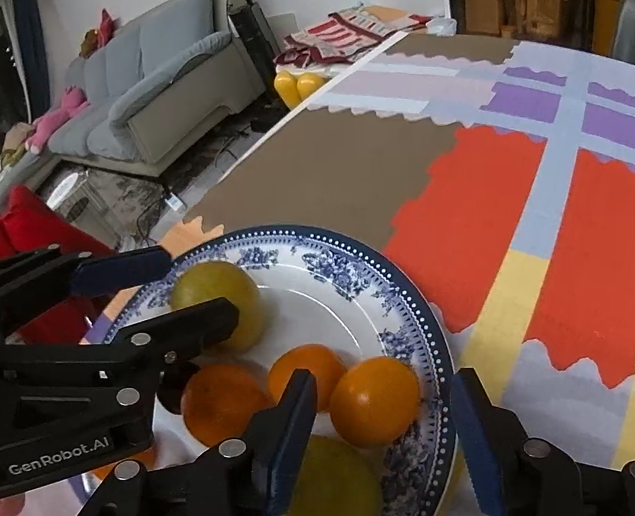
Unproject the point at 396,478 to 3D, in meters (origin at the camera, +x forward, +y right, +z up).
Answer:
(0.122, 0.027, -0.085)

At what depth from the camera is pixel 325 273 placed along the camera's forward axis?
0.20 meters

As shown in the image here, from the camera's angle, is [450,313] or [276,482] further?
[450,313]

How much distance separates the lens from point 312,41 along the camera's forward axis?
1.15 m

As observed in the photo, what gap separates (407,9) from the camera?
123.1 cm

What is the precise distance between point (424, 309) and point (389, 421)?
0.194 feet

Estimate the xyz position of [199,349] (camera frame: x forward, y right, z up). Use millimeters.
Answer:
(133, -46, -33)

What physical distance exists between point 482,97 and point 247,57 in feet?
5.94

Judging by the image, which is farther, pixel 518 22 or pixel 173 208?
pixel 173 208

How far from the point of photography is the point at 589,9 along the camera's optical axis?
61.8 centimetres

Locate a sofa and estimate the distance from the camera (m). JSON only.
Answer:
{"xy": [161, 86], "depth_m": 1.425}

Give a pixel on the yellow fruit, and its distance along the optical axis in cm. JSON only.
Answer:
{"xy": [332, 495], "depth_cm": 9.8}

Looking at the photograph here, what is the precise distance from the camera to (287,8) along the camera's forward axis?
152.7 cm

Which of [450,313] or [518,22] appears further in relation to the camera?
[518,22]

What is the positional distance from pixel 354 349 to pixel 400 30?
1239 mm

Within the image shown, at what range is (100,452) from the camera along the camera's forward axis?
0.257ft

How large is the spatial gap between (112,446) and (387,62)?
443 mm

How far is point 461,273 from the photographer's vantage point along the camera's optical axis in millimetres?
184

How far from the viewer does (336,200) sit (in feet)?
0.82
